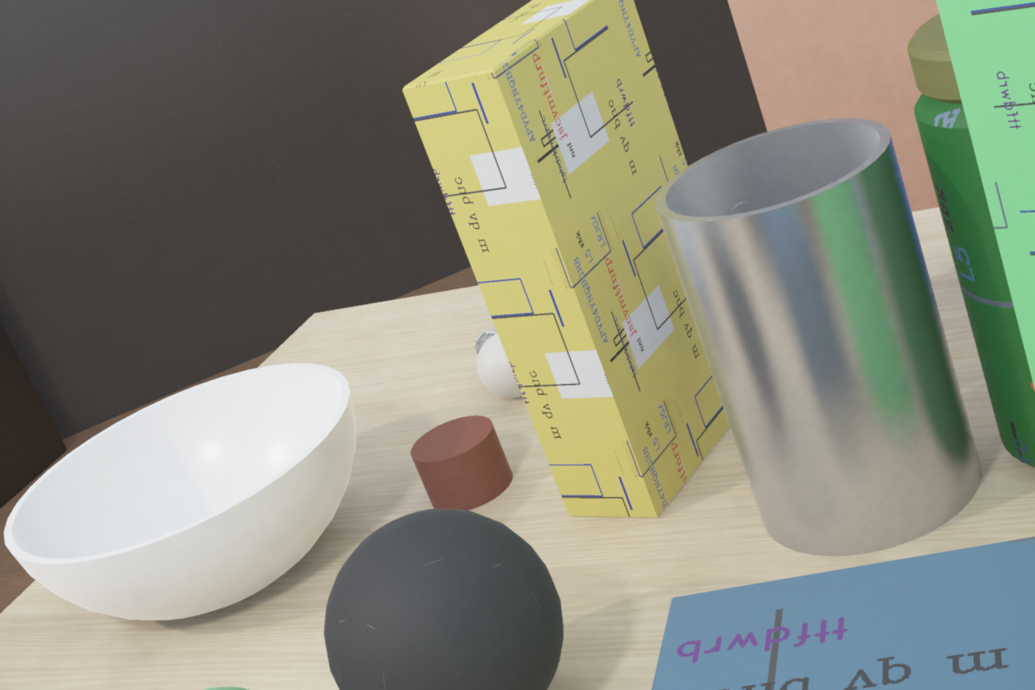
Relative to the camera, the box located at (577,244) sits at a depth of 49.7 centimeters.
Measured in 3D, the distance from the cylinder located at (462,463) to the box located at (577,244) is 11.2 centimeters.
The 3D distance between the bowl located at (186,484) and point (597,208) comes to 23.3 centimeters.
